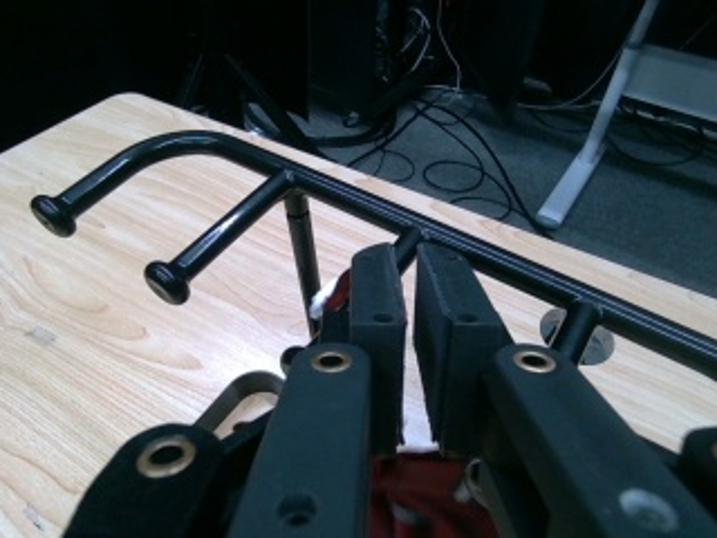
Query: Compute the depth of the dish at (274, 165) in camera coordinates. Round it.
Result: Dish not found
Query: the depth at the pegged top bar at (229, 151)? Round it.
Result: 16 centimeters
